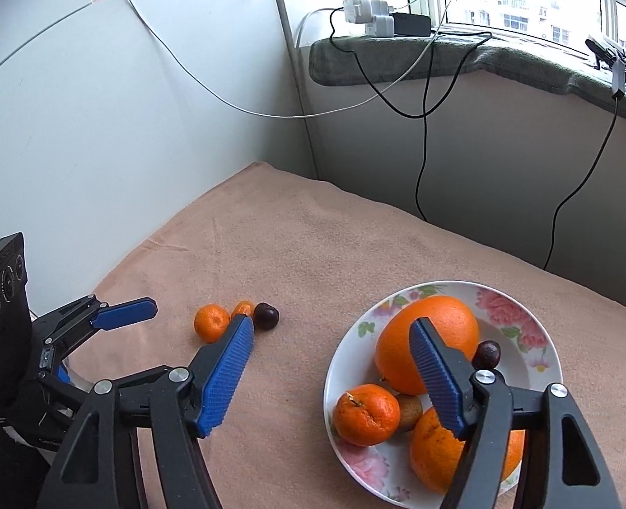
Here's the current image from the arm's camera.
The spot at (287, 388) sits twenty-one centimetres from the camera.
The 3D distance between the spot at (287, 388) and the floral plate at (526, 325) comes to twenty centimetres.
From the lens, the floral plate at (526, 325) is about sixteen centimetres away.
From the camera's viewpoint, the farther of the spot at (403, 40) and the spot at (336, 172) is the spot at (336, 172).
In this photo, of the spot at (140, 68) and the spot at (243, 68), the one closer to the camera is the spot at (140, 68).
